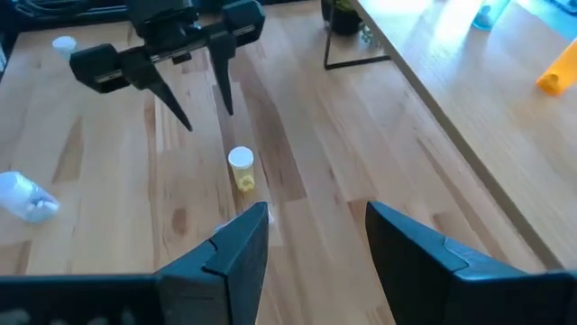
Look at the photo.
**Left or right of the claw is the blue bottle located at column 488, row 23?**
Right

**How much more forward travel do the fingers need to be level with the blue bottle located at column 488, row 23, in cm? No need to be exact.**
Approximately 26 centimetres

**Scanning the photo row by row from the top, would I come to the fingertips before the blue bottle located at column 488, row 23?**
No

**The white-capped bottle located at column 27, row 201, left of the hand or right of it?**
Left

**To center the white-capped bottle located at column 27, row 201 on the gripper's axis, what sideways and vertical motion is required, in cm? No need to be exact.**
29 centimetres left and 9 centimetres down

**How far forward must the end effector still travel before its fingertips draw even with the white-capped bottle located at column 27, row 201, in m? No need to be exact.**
Approximately 0.17 metres

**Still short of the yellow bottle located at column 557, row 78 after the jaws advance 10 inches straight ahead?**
No

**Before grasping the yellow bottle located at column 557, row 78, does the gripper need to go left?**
No

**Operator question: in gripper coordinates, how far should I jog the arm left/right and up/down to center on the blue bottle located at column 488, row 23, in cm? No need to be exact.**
20 centimetres right and 9 centimetres up

